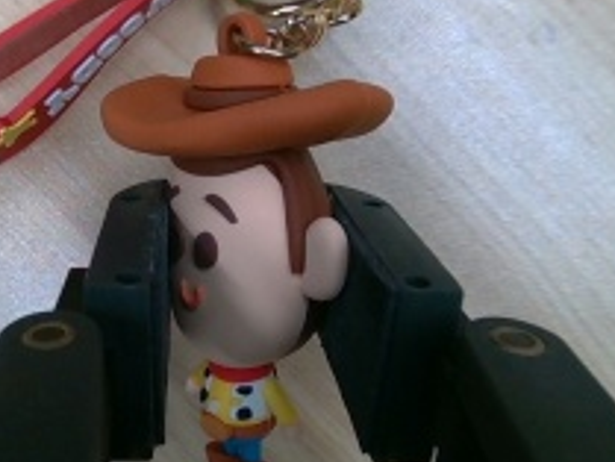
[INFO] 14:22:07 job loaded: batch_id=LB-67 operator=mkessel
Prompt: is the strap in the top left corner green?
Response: No, the strap there is red.

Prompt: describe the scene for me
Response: Two dark gripper jaws are closed around the head of a small cartoon cowboy figure with a brown hat and a yellow shirt. A gold-coloured chain is attached at the top of the hat, and a red strap with white lettering lies at the upper left. The background is a pale, light-coloured surface.

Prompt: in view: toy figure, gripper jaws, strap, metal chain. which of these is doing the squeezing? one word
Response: Jaws

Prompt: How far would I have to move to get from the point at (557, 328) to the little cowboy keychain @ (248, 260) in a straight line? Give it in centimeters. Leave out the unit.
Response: 7.7

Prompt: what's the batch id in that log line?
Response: LB-67

